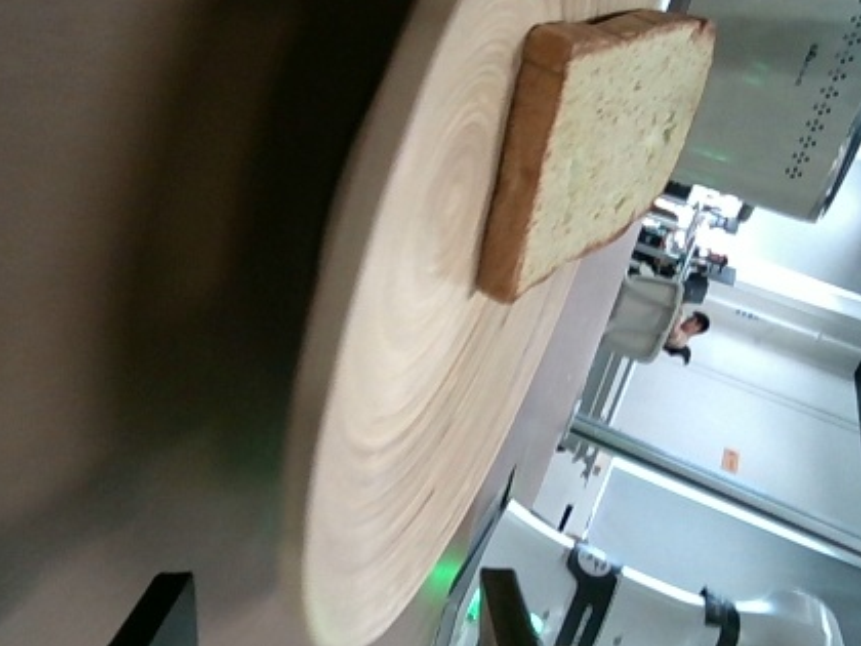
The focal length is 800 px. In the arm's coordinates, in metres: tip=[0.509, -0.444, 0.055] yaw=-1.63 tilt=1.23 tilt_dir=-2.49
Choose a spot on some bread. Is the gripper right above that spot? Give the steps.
Bread: pixel (609, 89)
Spot straight below the gripper: (107, 483)
Gap right in the image ≈ 0.176 m
Gap up in the image ≈ 0.015 m
Image right, in the arm's axes = (cos(yaw), sin(yaw)) = (cos(-1.63), sin(-1.63)) = (-0.059, -0.998)
Image up, in the arm's axes = (-sin(yaw), cos(yaw)) = (0.998, -0.059)
Move = gap right · image right + gap up · image up = 0.176 · (-0.059, -0.998) + 0.015 · (0.998, -0.059) = (0.005, -0.177) m
Target = tip + move = (0.509, -0.444) + (0.005, -0.177) = (0.514, -0.621) m
Length of the move = √(0.005² + (-0.177)²) = 0.177 m
Lined up (within 0.02 m)? 0.177 ≥ 0.02, so no
